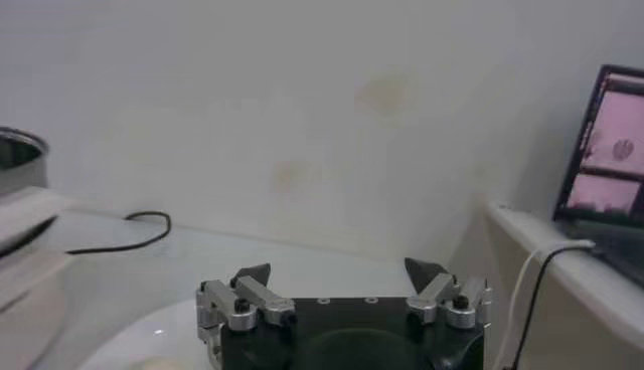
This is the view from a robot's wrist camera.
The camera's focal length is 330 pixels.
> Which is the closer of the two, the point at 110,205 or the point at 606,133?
point at 606,133
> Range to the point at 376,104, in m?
0.579
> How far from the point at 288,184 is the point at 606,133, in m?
0.528
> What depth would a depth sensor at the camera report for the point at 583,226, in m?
0.547
